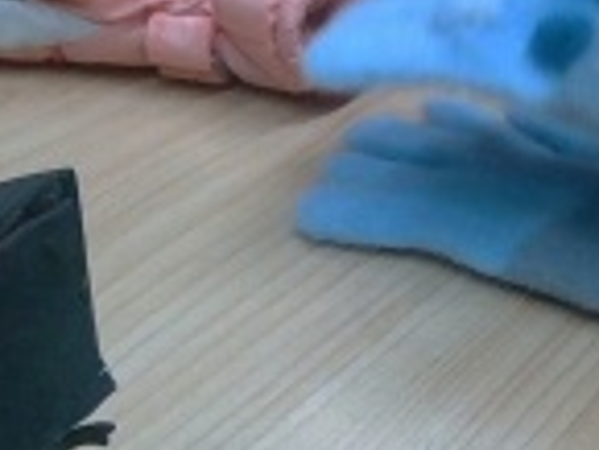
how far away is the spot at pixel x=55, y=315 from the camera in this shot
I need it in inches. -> 3.4
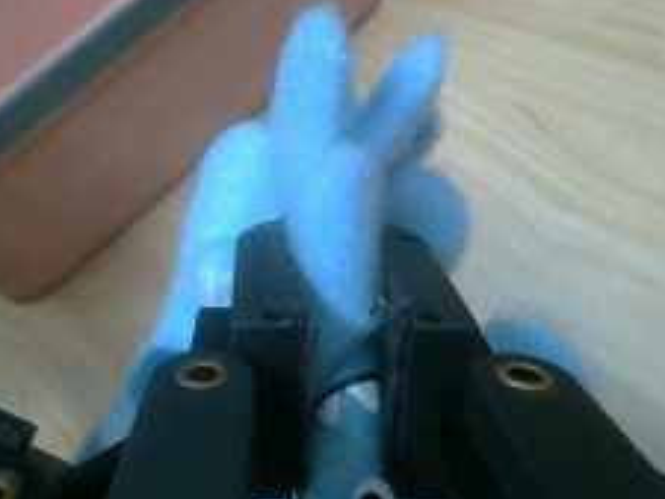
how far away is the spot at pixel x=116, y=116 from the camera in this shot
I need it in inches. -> 9.8
